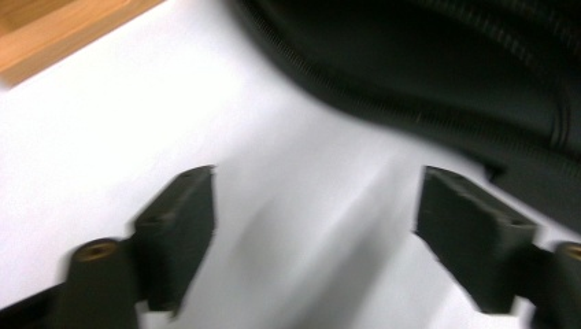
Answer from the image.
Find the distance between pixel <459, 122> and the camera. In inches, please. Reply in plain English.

Looking through the camera, pixel <459, 122> is about 4.6 in away.

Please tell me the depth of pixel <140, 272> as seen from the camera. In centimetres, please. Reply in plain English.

Pixel <140, 272> is at a depth of 6.6 cm.

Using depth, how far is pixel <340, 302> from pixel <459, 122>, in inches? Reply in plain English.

The real-world distance between pixel <340, 302> and pixel <459, 122> is approximately 3.4 in.

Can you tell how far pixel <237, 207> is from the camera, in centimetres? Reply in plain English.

Pixel <237, 207> has a depth from the camera of 13.0 cm.

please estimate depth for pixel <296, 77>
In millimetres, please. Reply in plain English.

Measured from the camera, pixel <296, 77> is 155 mm away.

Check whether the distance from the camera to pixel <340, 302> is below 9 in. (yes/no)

Yes.

